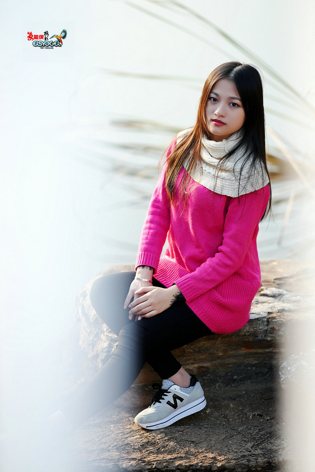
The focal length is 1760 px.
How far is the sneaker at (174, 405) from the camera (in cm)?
522.0
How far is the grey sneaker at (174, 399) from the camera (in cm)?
522.0
